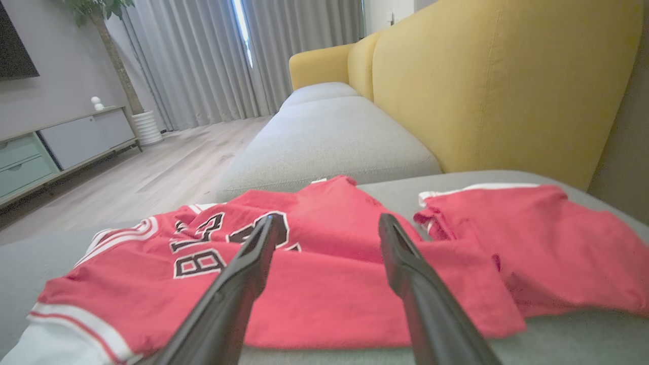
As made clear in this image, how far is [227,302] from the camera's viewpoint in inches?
2.67

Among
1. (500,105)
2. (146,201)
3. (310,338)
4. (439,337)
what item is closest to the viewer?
(439,337)

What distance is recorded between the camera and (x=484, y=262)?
0.602 ft

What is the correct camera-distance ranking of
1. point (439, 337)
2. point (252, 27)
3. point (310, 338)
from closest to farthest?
point (439, 337) < point (310, 338) < point (252, 27)

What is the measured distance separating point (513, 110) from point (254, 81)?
3485 millimetres

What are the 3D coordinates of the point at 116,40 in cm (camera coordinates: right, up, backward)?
(-246.6, 191.9, -282.9)

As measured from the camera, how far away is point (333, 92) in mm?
1758

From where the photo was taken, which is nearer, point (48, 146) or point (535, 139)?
point (535, 139)

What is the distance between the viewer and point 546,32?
1.284 ft

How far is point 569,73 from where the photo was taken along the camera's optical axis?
1.364 feet

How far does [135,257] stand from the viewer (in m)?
0.27

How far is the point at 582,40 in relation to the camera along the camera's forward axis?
0.39m

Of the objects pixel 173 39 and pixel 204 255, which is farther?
pixel 173 39

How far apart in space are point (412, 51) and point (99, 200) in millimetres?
2004

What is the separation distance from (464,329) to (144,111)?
3.77 meters

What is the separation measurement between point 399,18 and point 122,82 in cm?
292.8

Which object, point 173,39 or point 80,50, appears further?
point 173,39

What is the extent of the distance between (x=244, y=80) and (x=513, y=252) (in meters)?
3.78

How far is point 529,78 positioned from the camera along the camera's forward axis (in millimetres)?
424

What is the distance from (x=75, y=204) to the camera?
5.296 feet

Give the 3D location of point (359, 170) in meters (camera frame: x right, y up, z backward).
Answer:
(0.080, 0.075, -0.575)

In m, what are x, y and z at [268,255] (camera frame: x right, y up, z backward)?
(-0.021, -0.019, -0.092)

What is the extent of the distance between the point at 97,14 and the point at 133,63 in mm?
710
